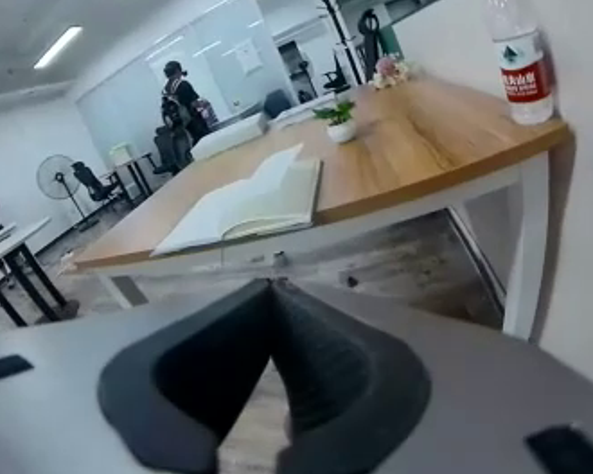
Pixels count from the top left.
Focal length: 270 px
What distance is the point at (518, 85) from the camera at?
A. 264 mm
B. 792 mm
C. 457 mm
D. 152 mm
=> A
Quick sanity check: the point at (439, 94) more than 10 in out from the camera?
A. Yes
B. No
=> A
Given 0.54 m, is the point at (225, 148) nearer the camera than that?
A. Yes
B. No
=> B
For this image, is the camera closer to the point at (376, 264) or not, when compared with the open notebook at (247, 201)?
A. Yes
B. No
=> B
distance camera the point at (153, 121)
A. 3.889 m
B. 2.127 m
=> A
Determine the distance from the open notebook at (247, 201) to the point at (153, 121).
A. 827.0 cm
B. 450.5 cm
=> B
